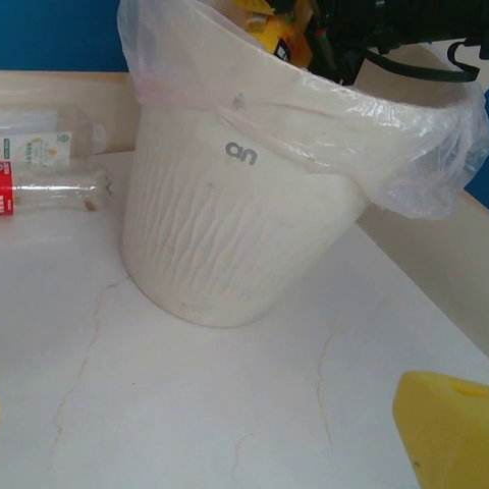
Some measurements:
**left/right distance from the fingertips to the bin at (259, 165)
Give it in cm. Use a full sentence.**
To line the gripper up with the bin at (259, 165), it needs to move 4.7 cm to the right.

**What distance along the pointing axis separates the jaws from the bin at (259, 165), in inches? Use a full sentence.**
The bin at (259, 165) lies ahead of the gripper tips, along the gripper axis, by 8.2 in.

